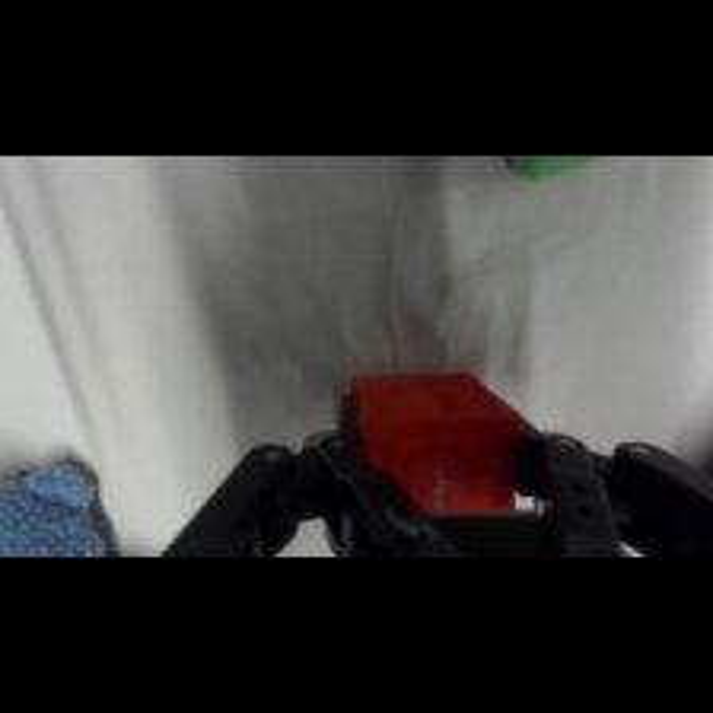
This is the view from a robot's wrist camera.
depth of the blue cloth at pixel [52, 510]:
6.6 inches.
